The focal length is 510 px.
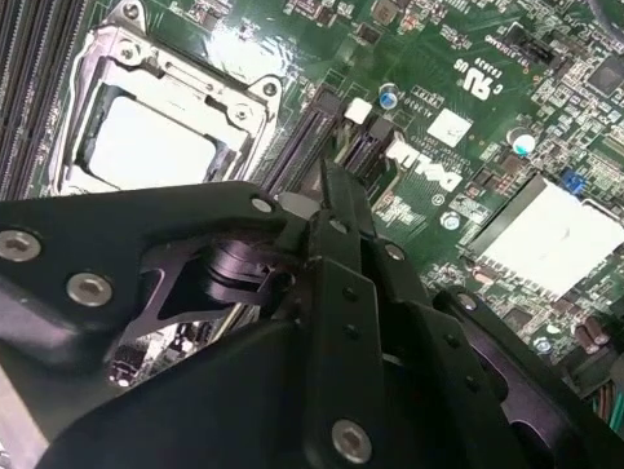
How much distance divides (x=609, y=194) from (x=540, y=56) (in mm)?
72

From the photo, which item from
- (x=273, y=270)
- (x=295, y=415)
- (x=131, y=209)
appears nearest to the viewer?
(x=295, y=415)

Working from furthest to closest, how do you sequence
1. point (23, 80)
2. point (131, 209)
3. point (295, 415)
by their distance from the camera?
point (23, 80), point (131, 209), point (295, 415)

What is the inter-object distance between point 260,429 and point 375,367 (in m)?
0.021

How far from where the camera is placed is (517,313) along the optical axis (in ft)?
0.806

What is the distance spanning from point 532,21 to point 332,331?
146 mm

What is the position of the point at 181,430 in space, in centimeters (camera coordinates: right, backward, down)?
(-1.6, -6.3, 2.4)

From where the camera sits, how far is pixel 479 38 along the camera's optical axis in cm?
17.7

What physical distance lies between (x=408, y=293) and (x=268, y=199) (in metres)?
0.039

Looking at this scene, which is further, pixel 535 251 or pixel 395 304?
pixel 535 251

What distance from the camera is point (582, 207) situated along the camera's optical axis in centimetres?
20.4

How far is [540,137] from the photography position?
197mm

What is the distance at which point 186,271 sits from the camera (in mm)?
110

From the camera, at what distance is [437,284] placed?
0.238 metres

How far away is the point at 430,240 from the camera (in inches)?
8.88

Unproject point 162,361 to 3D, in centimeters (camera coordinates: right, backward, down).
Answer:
(-8.1, -27.7, 6.8)

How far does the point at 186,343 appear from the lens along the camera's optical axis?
0.833 feet

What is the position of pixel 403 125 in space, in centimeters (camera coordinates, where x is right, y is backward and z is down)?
(3.5, -19.7, -4.2)

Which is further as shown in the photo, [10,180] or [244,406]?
[10,180]

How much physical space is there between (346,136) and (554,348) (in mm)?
160

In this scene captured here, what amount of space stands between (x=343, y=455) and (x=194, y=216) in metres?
0.055

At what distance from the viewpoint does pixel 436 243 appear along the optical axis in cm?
22.6

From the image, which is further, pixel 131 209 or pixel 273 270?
pixel 273 270
